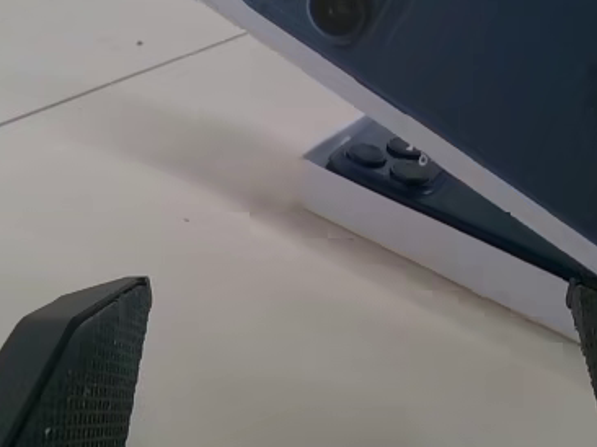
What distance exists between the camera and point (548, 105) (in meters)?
0.105

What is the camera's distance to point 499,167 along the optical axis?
4.49 inches

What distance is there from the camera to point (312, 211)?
0.855 ft

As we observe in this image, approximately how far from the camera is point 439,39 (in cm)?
10.9

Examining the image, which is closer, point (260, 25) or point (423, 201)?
point (260, 25)

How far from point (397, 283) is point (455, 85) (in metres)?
0.133

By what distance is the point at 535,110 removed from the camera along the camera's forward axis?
0.106 meters

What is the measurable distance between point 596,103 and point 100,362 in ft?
0.274

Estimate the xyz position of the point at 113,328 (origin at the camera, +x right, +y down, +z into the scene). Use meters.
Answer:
(-0.025, 0.014, 0.086)

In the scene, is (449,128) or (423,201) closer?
(449,128)

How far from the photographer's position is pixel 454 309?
22.7 centimetres

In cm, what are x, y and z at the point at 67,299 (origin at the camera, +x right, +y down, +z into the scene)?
(-3.1, 1.0, 8.6)

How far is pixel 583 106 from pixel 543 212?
2.0cm

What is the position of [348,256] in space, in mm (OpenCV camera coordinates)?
(19, 13, 244)

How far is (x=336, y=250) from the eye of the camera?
0.808 feet

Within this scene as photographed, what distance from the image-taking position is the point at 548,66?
0.336ft

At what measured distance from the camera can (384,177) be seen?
24.2 centimetres

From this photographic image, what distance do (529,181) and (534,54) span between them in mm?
22

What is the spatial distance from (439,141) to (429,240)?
11.7 centimetres

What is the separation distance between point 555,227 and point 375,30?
1.87 inches
